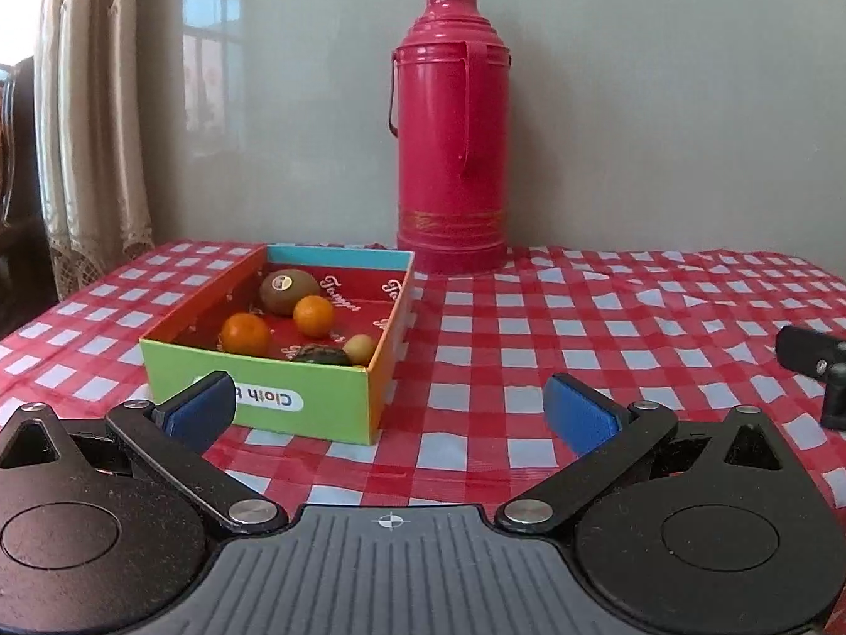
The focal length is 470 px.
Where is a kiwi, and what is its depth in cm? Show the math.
Location: (288, 286)
Edge pixels: (263, 307), (308, 273)
Span in pixels = √((308 − 263)² + (307 − 273)²) = 56 px
Real span ≈ 5.7 cm
Depth = focal length × real span / span in pixels = 470 × 5.7 / 56 = 47.8 cm
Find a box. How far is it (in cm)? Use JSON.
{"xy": [333, 403], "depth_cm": 27.8}
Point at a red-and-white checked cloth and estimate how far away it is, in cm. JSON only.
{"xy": [672, 329], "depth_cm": 41.7}
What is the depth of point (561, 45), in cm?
62.8
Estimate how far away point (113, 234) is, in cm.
73.7
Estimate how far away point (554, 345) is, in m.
0.41
